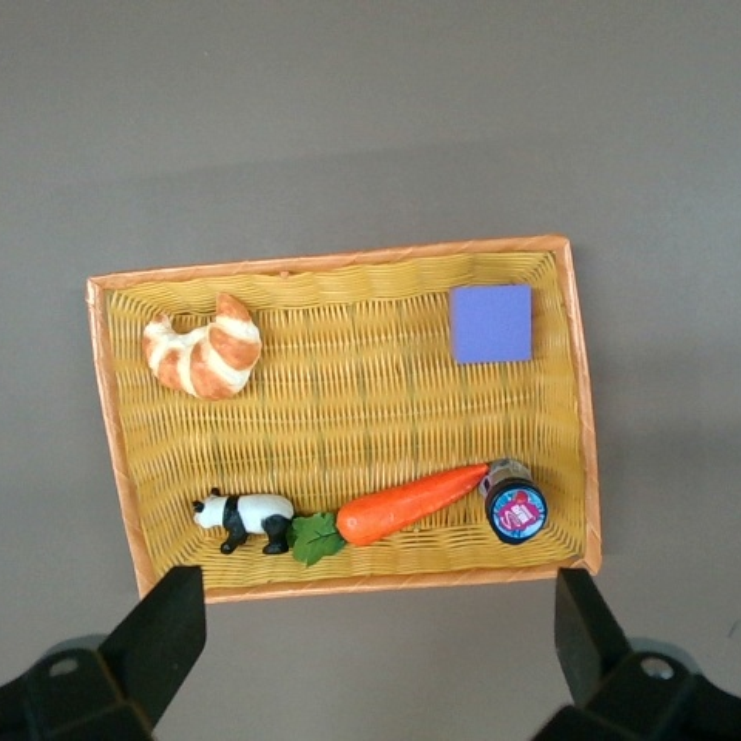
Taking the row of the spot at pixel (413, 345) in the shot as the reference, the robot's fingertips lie below it.
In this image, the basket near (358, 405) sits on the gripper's left.
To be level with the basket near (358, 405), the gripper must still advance 384 millimeters.
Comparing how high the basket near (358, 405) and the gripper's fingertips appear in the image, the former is higher.
